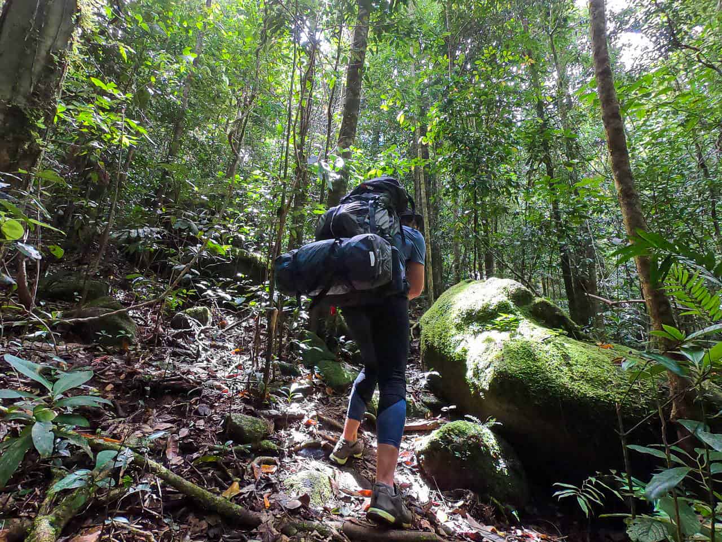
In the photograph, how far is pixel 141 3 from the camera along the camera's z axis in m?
4.03

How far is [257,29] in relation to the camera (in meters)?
3.85

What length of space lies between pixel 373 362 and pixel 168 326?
304 cm

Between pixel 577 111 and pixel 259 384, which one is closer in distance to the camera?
pixel 259 384

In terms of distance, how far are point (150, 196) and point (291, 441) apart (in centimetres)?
491

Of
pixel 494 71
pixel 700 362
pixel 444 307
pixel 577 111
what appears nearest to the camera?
pixel 700 362

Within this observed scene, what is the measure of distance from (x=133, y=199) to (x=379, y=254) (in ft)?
17.9

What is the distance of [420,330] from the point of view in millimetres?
6805

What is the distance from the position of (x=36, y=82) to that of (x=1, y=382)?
1.88m

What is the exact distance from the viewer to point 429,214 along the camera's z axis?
32.7 ft

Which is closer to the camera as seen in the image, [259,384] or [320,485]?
[320,485]

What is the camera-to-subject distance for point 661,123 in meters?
6.80

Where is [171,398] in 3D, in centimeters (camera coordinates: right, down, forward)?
(-153, 104, 270)

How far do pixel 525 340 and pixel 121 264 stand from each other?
257 inches

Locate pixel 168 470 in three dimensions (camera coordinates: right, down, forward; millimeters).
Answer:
(-1032, 1065, 1781)

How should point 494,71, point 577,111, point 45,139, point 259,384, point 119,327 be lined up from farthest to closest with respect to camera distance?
point 577,111 → point 494,71 → point 119,327 → point 259,384 → point 45,139

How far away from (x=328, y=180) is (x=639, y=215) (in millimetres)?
2477

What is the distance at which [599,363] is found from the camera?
9.96 feet

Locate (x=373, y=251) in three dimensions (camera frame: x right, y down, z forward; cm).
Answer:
(7, -11, 195)

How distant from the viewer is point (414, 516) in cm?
220

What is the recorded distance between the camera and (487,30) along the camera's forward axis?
8.60m

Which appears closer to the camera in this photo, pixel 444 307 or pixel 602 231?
pixel 444 307

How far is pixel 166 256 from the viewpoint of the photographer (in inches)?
205
